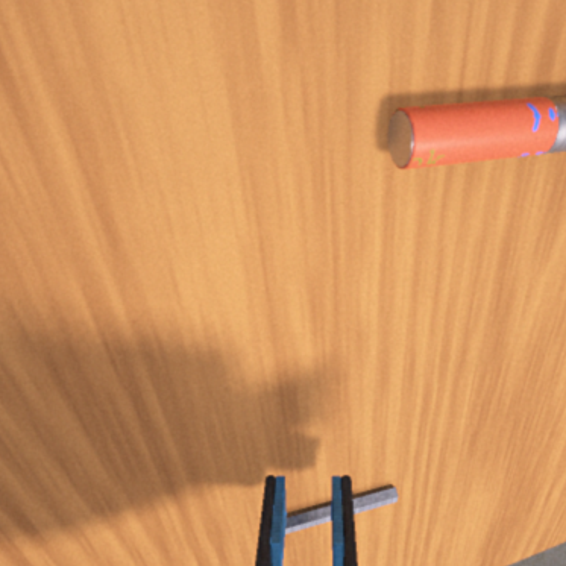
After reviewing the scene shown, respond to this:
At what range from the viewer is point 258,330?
0.126 m

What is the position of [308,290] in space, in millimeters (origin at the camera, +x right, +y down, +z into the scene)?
(6, 2, 124)

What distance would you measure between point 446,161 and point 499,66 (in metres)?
0.021

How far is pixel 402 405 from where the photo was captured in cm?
15.8

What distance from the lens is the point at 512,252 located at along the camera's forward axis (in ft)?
0.447

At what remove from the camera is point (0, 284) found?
0.336 feet

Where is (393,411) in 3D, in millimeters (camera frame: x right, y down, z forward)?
(32, 37, 158)

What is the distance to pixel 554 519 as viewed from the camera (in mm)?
244

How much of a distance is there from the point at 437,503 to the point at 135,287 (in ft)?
0.478

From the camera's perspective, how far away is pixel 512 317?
15.1cm

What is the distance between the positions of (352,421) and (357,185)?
0.071m

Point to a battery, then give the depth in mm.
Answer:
(498, 129), 103 mm

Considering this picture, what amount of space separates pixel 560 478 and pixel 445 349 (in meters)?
0.117

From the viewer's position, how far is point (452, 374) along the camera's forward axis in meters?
0.157

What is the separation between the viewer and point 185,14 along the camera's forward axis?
88mm
